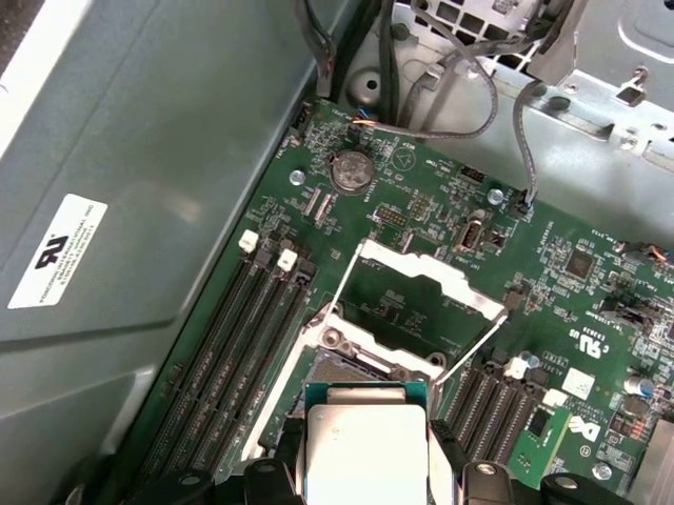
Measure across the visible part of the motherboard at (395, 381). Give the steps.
True size ≈ 22.7 cm
Edge pixels: (201, 295), (630, 486)
Apparent size = √((630 − 201)² + (486 − 295)²) = 470 px
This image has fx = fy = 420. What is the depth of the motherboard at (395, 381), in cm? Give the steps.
Depth = focal length × true size / apparent size = 420 × 22.7 / 470 = 20.3 cm
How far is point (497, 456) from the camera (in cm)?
19.5
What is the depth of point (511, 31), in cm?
19.9
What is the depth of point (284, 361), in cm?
20.3
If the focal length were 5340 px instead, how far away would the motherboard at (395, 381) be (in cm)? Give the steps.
Depth = focal length × true size / apparent size = 5340 × 22.7 / 470 = 257.9 cm
